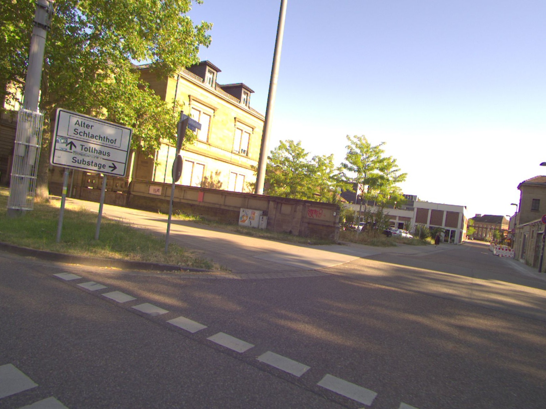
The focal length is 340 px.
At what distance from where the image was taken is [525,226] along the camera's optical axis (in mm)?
32354

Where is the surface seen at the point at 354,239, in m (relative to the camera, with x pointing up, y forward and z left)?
(-2.14, 21.26, -5.21)

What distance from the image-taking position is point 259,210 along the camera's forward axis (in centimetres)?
1643

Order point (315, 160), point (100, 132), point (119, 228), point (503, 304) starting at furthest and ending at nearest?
point (315, 160), point (119, 228), point (100, 132), point (503, 304)

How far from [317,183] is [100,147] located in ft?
68.2

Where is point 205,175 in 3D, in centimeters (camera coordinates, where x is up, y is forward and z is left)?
(223, 2741, 535)

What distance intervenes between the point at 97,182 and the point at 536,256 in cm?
3230

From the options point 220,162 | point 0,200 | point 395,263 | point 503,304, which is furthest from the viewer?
point 220,162

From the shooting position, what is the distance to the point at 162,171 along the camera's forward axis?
23865mm

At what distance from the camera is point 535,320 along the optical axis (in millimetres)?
5809

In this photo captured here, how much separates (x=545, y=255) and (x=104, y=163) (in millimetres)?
24900

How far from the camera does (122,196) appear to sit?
21961 millimetres

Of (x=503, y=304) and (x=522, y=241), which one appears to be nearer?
(x=503, y=304)

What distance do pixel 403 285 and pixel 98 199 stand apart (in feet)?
71.8

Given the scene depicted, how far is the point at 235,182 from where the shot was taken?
3075 cm

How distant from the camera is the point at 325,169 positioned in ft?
79.4

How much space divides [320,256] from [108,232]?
249 inches

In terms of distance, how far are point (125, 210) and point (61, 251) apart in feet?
43.0

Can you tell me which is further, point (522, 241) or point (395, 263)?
point (522, 241)

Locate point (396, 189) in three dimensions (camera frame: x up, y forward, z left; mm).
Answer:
(1109, 26030, -9722)

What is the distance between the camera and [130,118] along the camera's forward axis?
16553 mm

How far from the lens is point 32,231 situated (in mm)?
8709
